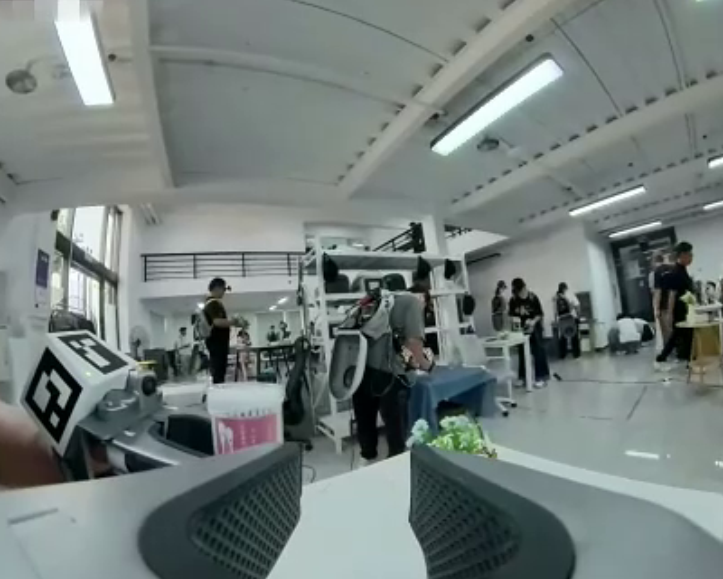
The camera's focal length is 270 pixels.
distance from camera to the spot at pixel (436, 294)? Use feet. Roughly is fine.
11
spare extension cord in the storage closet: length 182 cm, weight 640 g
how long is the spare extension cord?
182 cm
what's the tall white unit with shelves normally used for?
it's normally used for storing things and keeping them organized.
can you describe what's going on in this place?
it's a big, bright indoor workspace with a white ceiling, long light fixtures and a shiny floor. several people are standing around, some of them at tables and some wearing backpack-like gear. in the foreground there are dark gripper jaws over a white surface, with a cube showing black and white markers off to the left.
please estimate depth for the spot at pixel (460, 246)
Use feet. Roughly is fine.
17
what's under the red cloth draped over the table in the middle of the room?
the cloth draped there is actually blue, not red, and you can't see what's under it.
